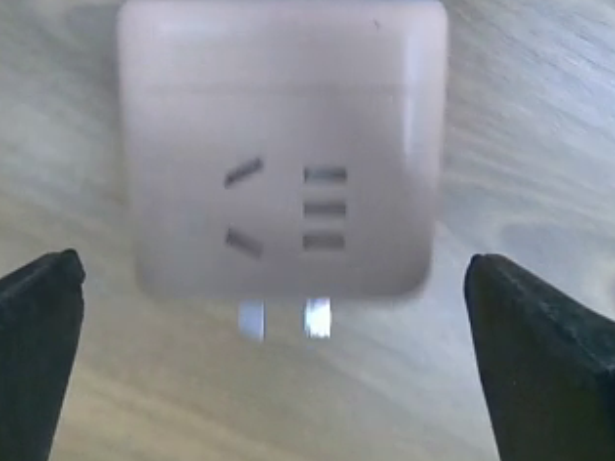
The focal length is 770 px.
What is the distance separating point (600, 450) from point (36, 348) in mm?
88

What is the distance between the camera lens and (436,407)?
0.223m

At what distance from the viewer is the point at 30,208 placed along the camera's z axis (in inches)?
7.63

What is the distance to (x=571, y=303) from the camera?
114 millimetres

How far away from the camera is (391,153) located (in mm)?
132

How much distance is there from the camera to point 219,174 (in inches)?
5.20

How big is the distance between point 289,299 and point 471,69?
7.9 cm

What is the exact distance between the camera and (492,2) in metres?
0.177

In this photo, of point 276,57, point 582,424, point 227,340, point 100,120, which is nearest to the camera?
point 582,424

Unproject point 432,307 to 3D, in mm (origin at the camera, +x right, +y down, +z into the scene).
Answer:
(34, 21, 210)

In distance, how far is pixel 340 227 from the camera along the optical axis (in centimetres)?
13.7

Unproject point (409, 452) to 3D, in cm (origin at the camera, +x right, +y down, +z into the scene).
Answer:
(3.0, 6.5, 22.9)

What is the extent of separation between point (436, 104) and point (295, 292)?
0.043m

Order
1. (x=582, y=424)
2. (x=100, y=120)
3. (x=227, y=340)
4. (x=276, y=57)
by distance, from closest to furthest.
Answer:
(x=582, y=424) < (x=276, y=57) < (x=100, y=120) < (x=227, y=340)

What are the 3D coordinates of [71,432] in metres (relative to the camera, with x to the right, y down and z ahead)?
(-0.068, 0.058, 0.222)

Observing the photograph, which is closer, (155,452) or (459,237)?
(459,237)

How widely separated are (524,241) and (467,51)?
54 millimetres

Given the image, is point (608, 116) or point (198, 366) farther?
point (198, 366)

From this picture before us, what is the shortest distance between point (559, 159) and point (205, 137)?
0.104m

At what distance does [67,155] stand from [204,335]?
0.199ft

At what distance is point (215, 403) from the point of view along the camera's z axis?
0.722 feet

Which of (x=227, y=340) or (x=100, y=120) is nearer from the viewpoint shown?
(x=100, y=120)

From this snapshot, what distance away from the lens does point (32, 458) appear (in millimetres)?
127
